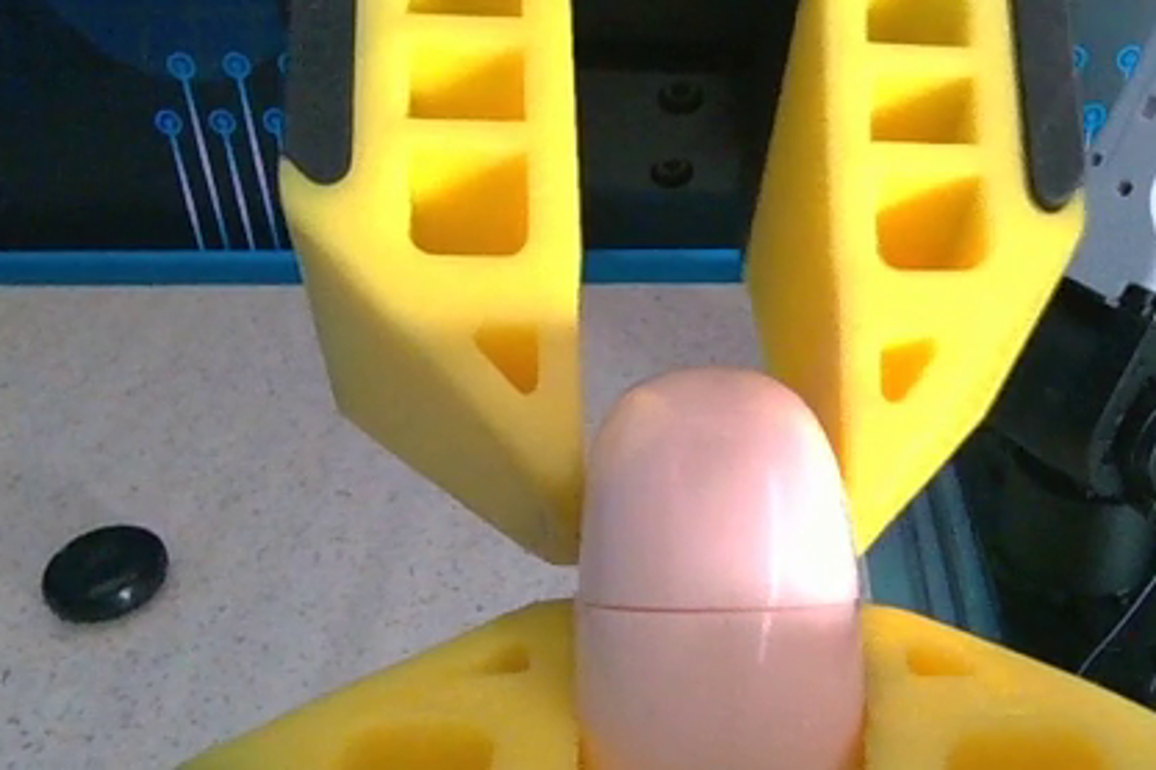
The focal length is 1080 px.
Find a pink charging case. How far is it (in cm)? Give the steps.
Pixel: (722, 571)
Endpoints: (578, 655), (860, 655)
Span in pixels = 860 − 578 = 282 px
True span ≈ 1.8 cm
Depth = focal length × true span / span in pixels = 1080 × 1.8 / 282 = 6.9 cm
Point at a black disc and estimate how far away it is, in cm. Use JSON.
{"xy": [103, 577], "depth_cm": 45.3}
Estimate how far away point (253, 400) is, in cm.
59.3
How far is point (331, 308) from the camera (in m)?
0.095
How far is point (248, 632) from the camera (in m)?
0.451
